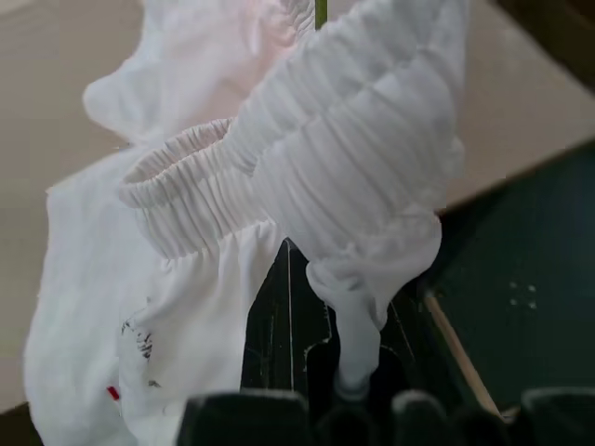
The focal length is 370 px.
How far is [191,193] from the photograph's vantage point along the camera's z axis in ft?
0.331

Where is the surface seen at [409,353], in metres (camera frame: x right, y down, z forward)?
(0.018, 0.021, 0.058)

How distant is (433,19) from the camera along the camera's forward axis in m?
0.068

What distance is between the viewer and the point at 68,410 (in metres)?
0.163

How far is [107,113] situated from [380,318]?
265 mm

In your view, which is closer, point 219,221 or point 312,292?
point 312,292

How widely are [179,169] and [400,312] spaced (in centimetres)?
6.9

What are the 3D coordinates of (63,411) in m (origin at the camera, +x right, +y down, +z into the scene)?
(-0.104, 0.086, 0.164)

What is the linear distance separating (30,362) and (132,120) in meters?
0.151

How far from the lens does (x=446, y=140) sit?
2.78 inches

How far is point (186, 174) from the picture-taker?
10.0 cm

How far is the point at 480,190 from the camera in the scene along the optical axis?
0.225 metres

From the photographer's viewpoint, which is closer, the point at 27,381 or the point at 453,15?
the point at 453,15

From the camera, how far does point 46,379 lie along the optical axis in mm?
176

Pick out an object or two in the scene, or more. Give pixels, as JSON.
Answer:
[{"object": "gathered waistband", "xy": [308, 177]}]

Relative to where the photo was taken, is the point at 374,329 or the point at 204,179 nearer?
the point at 374,329

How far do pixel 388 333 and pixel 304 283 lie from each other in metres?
0.016

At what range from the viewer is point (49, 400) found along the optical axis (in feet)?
0.560
